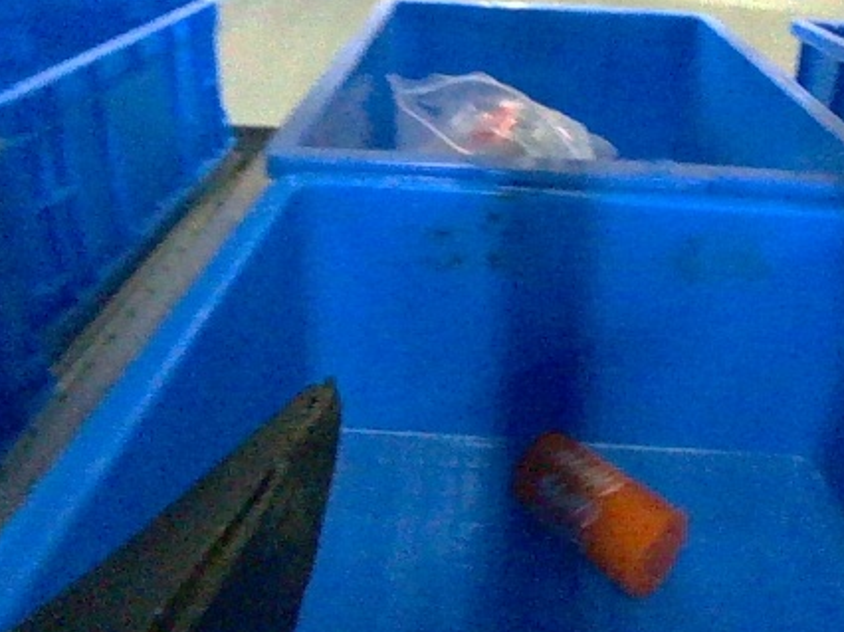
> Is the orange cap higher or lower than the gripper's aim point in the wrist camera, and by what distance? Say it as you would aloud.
Down twenty-three centimetres
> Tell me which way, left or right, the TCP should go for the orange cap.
Right
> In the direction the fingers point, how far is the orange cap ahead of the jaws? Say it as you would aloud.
Nineteen centimetres
